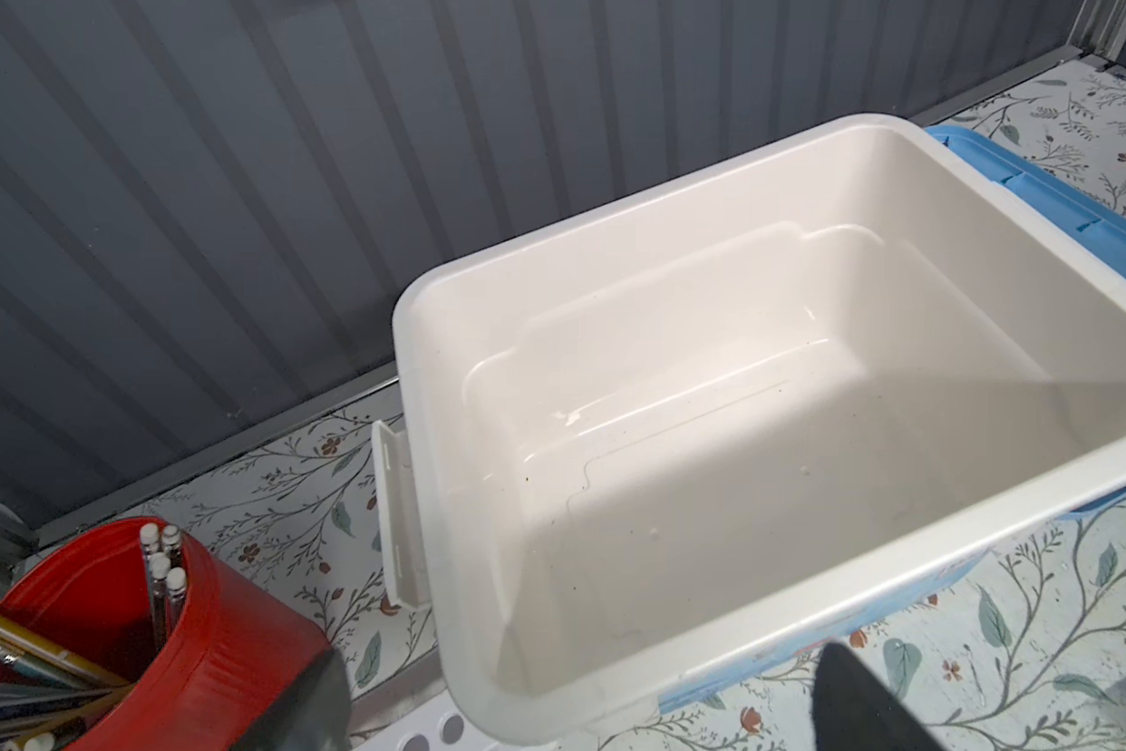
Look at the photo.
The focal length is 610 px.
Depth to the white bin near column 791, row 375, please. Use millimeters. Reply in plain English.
The white bin near column 791, row 375 appears at a camera distance of 470mm.
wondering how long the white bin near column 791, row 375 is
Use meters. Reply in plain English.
The longest visible dimension of the white bin near column 791, row 375 is 0.352m.
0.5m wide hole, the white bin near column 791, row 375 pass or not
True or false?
True
